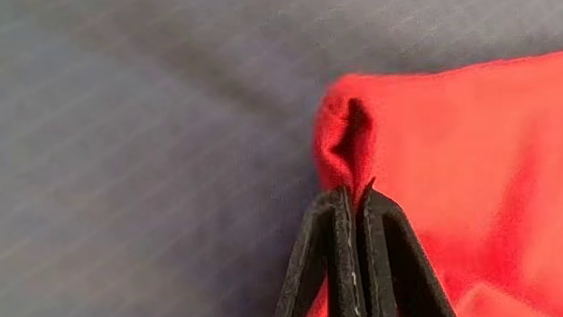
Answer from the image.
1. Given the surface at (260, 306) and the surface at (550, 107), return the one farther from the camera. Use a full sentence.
Looking at the surface at (260, 306) and the surface at (550, 107), the one further back is the surface at (550, 107).
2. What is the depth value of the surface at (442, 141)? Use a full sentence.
The surface at (442, 141) is at a depth of 7.7 in.
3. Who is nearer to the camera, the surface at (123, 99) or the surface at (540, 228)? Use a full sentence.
The nearer to the camera, of the surface at (123, 99) and the surface at (540, 228), is the surface at (123, 99).
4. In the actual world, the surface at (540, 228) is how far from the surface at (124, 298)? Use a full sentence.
The distance separating the surface at (540, 228) and the surface at (124, 298) is roughly 5.9 in.
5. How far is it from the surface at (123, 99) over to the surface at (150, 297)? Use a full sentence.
The segment joining the surface at (123, 99) and the surface at (150, 297) has a length of 2.2 in.
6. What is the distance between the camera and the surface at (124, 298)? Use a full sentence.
The distance between the lens and the surface at (124, 298) is 6.4 in.
